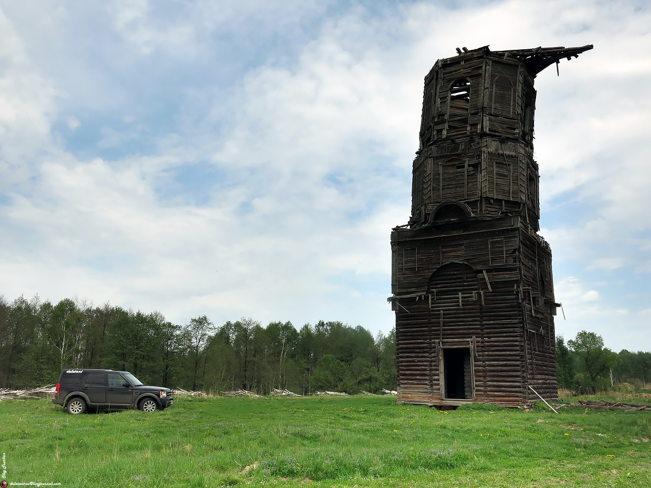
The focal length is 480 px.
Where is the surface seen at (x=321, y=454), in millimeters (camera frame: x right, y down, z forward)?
(-105, 5117, 11656)

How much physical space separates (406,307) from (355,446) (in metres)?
18.1

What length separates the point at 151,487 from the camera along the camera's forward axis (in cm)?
904

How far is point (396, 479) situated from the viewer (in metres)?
9.84

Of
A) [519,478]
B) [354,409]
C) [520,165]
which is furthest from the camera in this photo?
[520,165]

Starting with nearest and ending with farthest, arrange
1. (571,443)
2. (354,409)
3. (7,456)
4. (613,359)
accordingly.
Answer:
1. (7,456)
2. (571,443)
3. (354,409)
4. (613,359)

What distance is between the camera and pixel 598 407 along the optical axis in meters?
25.9

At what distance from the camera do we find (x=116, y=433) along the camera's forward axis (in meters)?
15.4

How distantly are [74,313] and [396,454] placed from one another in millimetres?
59747

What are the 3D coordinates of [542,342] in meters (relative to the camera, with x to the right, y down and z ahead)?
(14.02, 6.36, 31.03)

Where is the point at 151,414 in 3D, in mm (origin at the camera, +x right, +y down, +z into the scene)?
(-7862, 7723, 21734)

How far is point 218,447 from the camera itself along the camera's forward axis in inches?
527

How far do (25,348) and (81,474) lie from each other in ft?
217

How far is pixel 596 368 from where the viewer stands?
52688 millimetres

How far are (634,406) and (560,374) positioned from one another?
101 ft

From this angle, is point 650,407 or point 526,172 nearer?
point 650,407

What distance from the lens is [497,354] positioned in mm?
27562

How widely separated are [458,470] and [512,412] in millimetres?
16067

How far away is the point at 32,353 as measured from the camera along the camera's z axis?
5297 centimetres

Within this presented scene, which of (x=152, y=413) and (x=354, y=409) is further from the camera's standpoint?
(x=354, y=409)

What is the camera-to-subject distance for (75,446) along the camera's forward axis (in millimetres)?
13492

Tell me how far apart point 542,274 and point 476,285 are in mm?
6929

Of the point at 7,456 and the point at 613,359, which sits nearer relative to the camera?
the point at 7,456
